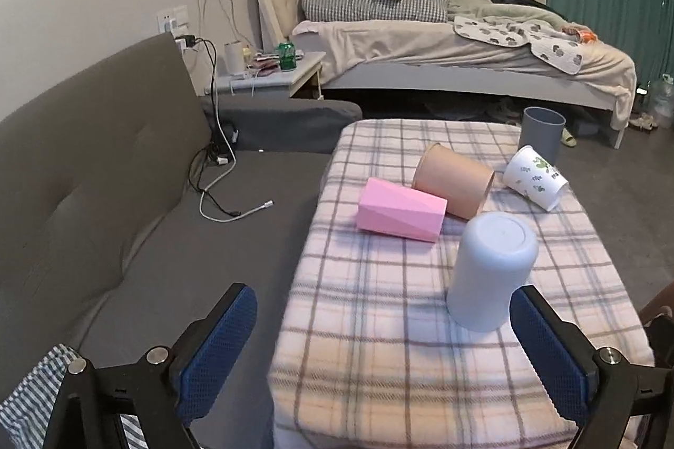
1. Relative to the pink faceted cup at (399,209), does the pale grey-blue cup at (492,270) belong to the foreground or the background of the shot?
The foreground.
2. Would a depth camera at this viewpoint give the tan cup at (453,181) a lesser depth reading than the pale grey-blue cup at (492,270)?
No.
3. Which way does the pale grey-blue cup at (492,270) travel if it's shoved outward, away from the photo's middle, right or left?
Right.
